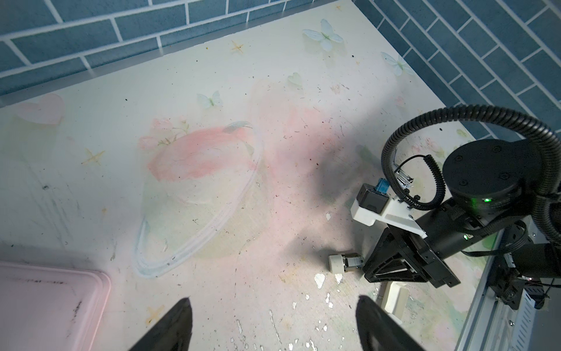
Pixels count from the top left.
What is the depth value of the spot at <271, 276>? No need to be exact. It's roughly 29 centimeters from the lens.
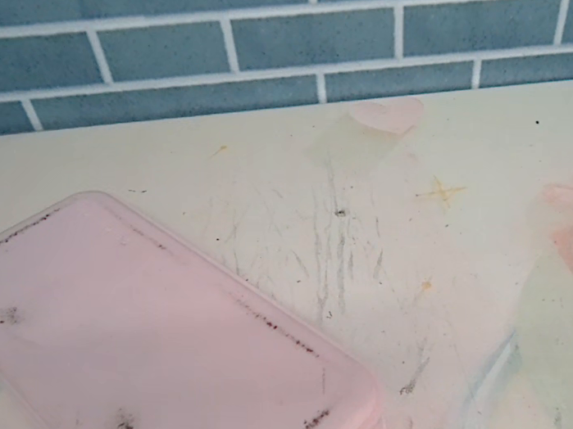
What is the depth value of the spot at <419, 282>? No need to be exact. It's roughly 27 centimeters from the lens.
